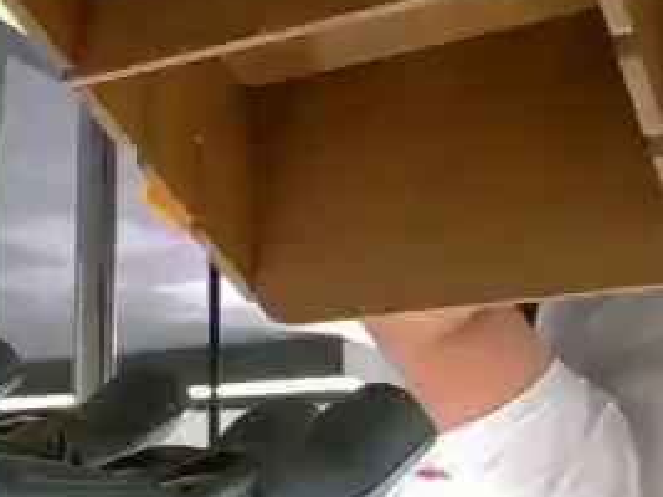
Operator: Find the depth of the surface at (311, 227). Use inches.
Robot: 9.7 in.
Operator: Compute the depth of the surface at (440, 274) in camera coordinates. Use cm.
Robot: 23.1 cm.
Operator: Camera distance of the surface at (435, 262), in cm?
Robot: 23.3 cm.
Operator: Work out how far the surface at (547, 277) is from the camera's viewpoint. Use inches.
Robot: 8.8 in.
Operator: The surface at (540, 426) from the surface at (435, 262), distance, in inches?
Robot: 20.9 in.
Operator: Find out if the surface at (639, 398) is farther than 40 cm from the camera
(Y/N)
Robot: Y.
